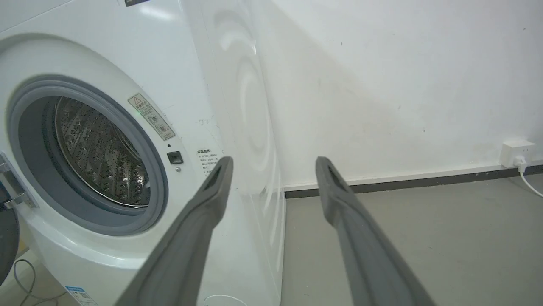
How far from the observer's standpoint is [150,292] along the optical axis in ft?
0.173

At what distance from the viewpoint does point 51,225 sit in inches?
18.84

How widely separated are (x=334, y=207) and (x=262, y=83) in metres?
0.659

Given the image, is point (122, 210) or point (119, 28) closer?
point (119, 28)

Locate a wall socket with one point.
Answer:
[517, 154]

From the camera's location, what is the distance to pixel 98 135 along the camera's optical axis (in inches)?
24.04

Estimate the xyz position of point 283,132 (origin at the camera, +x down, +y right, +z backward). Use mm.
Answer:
(-75, 56, -842)

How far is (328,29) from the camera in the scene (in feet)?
2.218

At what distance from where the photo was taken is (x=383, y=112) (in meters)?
0.761

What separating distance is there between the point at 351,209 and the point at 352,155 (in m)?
0.822

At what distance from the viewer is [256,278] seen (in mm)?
427

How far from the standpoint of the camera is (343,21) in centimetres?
66.1

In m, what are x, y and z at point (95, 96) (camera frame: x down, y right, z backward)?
(-0.087, -0.274, -0.320)

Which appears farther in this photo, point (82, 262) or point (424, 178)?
point (424, 178)

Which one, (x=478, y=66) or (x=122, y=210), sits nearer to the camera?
(x=122, y=210)

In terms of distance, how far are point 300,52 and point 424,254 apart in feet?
2.436

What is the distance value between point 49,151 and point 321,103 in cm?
78.7

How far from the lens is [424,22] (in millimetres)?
633
